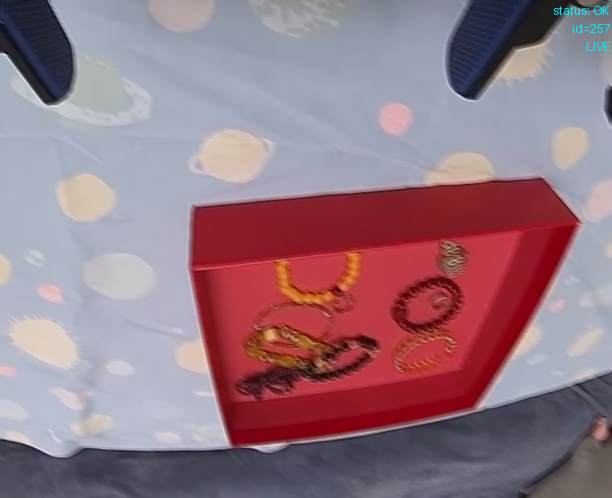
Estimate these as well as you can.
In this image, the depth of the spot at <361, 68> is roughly 8.8 inches.
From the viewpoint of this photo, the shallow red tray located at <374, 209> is 10.4 inches away.
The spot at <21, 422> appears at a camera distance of 16.4 inches.
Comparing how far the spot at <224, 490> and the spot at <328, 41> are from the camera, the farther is the spot at <224, 490>.
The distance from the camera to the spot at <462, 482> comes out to 38.4 inches.
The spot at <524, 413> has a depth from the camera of 36.8 inches.
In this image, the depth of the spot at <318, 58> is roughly 8.5 inches.
